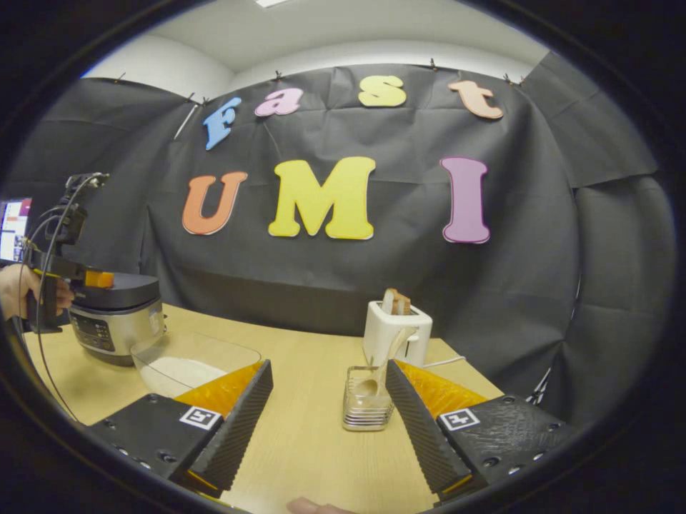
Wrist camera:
camera distance difference the point at (364, 153) vs the point at (496, 303) = 12.4 cm
camera distance difference the point at (146, 336) vs the point at (371, 397) = 6.7 cm
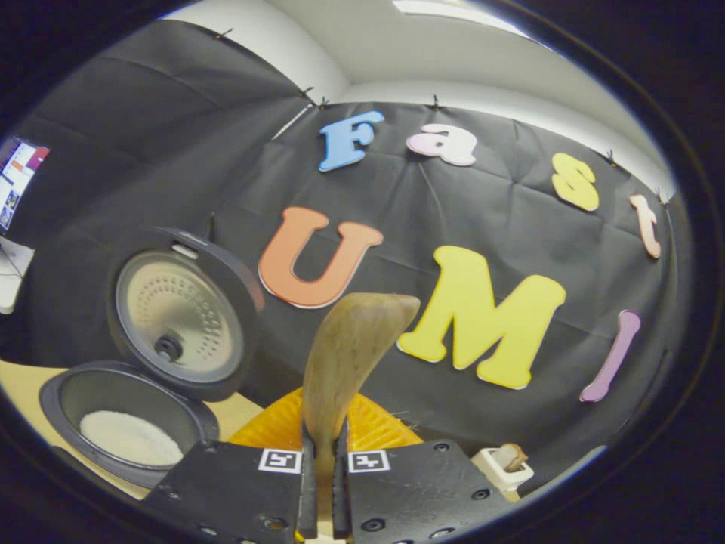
camera distance difference the point at (296, 378) vs the wooden spoon located at (350, 355) = 48.2 cm
camera distance difference the point at (265, 392) vs the point at (324, 415) = 49.2 cm
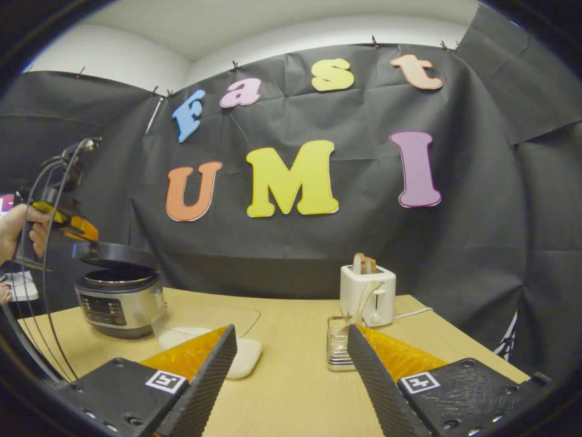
camera distance difference the rice cooker located at (118, 301) vs the wooden table located at (294, 392) = 10.1 cm
camera distance difference the point at (463, 245) vs the point at (294, 410) = 41.5 cm
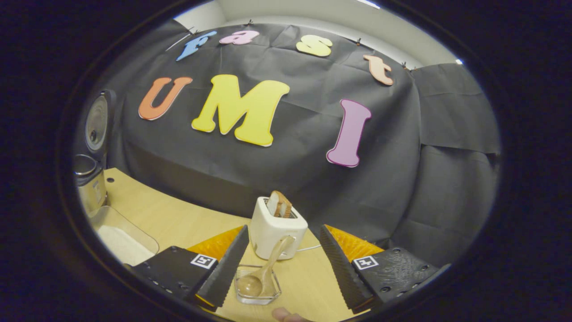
camera distance difference the point at (343, 213) vs the white toaster located at (277, 228) = 27.3 cm
